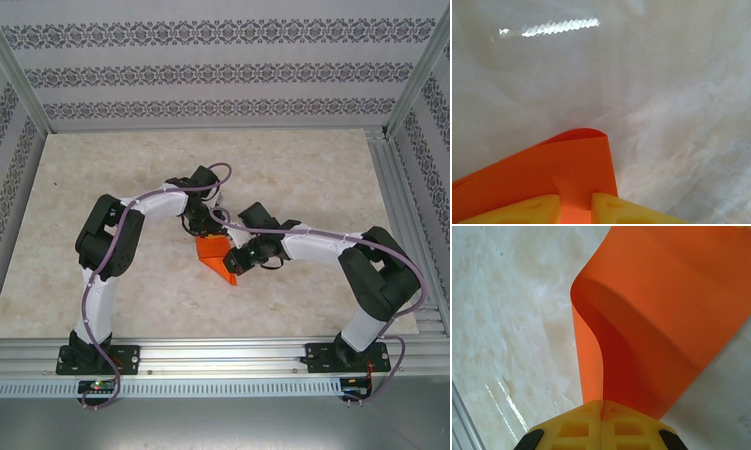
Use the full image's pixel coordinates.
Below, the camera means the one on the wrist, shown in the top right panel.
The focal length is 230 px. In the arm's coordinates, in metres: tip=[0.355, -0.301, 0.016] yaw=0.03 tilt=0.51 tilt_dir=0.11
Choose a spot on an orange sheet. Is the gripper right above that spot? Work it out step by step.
Orange sheet: pixel (564, 169)
Spot straight below the gripper: (573, 202)
Offset right in the picture: about -0.003 m
Offset up in the picture: about 0.018 m
Picture right, in the arm's axes = (cos(yaw), sin(yaw)) = (cos(0.03), sin(0.03)) = (1.000, 0.030)
Picture up, in the arm's axes = (-sin(yaw), cos(yaw)) = (-0.030, 1.000)
Move = offset right * picture right + offset up * picture up = -0.003 * (1.000, 0.030) + 0.018 * (-0.030, 1.000) = (-0.004, 0.018) m
Goal = tip + move = (0.355, -0.301) + (-0.004, 0.018) = (0.351, -0.283) m
Distance to move = sqrt((-0.004)^2 + 0.018^2) = 0.018 m
Lined up (within 0.02 m)? 0.018 < 0.02, so yes
